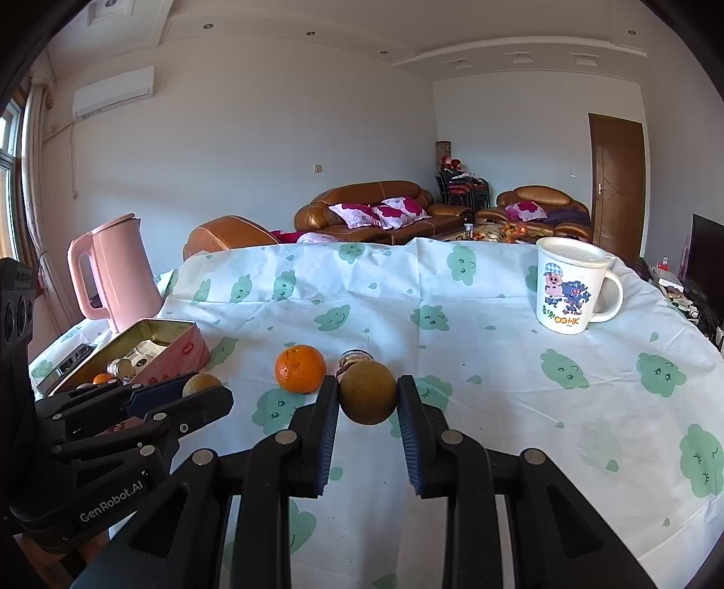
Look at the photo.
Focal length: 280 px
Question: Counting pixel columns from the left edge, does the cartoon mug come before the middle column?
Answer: No

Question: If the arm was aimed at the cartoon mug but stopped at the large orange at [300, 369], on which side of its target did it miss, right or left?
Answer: Left

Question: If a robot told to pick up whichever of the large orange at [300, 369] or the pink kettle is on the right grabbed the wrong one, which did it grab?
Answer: The pink kettle

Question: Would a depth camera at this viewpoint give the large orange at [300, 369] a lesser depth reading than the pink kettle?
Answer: Yes

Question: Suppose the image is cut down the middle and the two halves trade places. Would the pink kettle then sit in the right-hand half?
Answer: Yes

